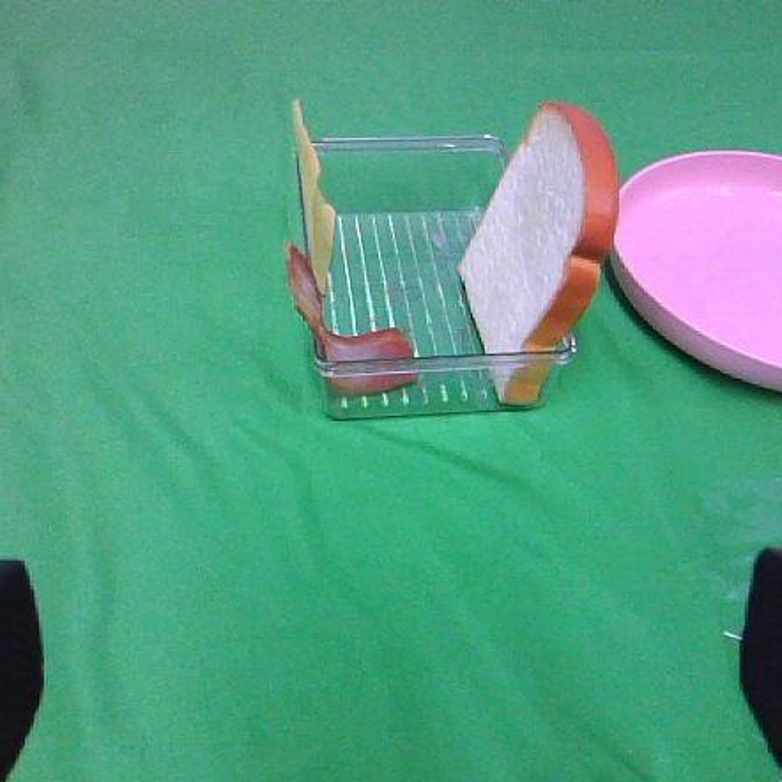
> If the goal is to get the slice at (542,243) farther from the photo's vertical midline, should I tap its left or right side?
left
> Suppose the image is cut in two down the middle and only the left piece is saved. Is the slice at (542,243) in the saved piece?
no
